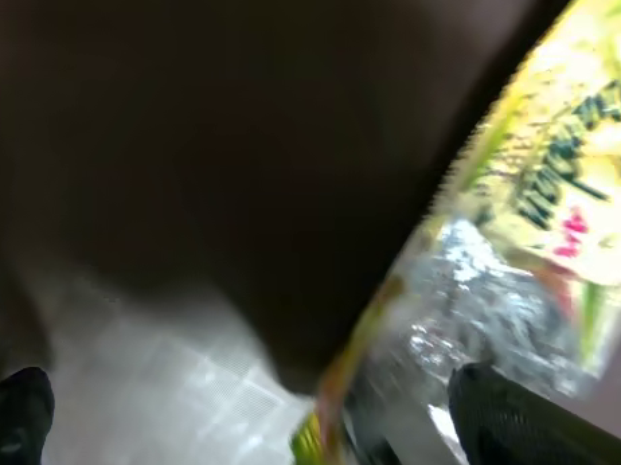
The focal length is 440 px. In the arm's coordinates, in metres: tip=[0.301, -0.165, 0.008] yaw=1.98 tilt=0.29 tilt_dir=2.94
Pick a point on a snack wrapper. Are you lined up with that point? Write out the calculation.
Snack wrapper: at (571, 182)
Where the gripper would land: (238, 361)
Gap right in the image ≈ 0.073 m
Gap up in the image ≈ 0.046 m
Image right, in the arm's axes = (cos(yaw), sin(yaw)) = (cos(1.98), sin(1.98)) = (-0.398, 0.917)
Image up, in the arm's axes = (-sin(yaw), cos(yaw)) = (-0.917, -0.398)
Move = gap right × image right + gap up × image up = 0.073 × (-0.398, 0.917) + 0.046 × (-0.917, -0.398) = (-0.071, 0.049) m
Goal = tip + move = (0.301, -0.165) + (-0.071, 0.049) = (0.230, -0.116) m
Length of the move = √((-0.071)² + 0.049²) = 0.086 m
Lined up (within 0.02 m)? 0.086 ≥ 0.02, so no
